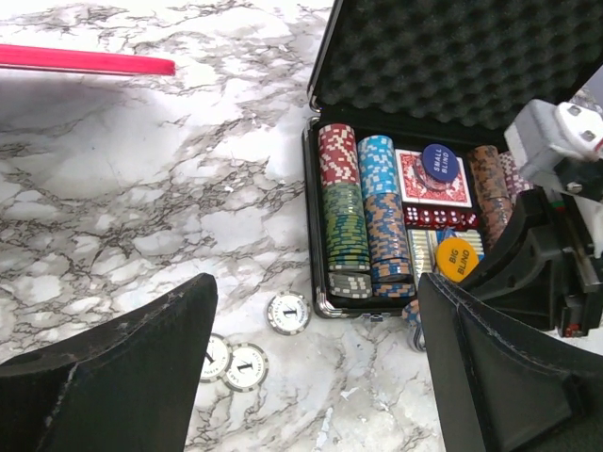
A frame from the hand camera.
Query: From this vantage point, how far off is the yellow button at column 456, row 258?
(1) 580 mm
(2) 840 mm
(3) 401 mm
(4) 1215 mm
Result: (3) 401 mm
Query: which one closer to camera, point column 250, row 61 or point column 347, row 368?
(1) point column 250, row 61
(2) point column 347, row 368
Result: (2) point column 347, row 368
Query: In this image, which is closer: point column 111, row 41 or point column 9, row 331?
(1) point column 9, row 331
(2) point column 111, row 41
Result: (1) point column 9, row 331
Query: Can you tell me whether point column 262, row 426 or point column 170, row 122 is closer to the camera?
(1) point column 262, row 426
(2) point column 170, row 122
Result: (1) point column 262, row 426
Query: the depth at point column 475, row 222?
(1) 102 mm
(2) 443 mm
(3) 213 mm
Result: (2) 443 mm
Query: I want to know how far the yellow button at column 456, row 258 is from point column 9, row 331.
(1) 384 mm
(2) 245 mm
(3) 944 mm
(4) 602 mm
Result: (1) 384 mm
